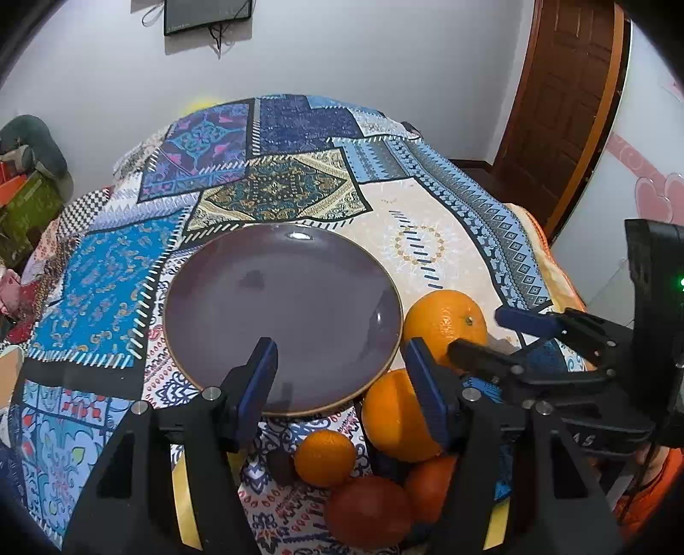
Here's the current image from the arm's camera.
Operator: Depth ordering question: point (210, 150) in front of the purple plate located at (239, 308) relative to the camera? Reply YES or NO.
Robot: NO
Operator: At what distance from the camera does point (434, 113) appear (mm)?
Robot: It's 1420 millimeters away.
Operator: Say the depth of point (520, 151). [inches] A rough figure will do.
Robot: The depth is 59 inches.
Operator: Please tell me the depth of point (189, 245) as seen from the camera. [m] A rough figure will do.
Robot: About 0.26 meters.
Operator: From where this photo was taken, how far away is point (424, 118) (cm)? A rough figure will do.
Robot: The depth is 143 centimeters.
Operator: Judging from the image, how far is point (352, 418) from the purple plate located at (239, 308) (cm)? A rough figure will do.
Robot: Approximately 12 centimeters.
